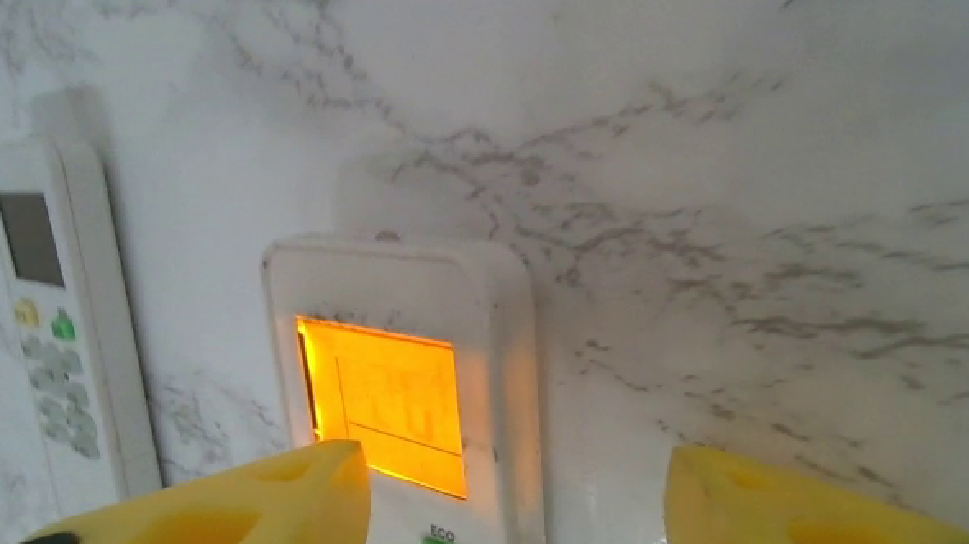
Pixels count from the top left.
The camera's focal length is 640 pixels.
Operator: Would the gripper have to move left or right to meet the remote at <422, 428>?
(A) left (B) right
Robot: (A) left
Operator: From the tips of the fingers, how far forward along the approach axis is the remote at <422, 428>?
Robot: 1.1 cm
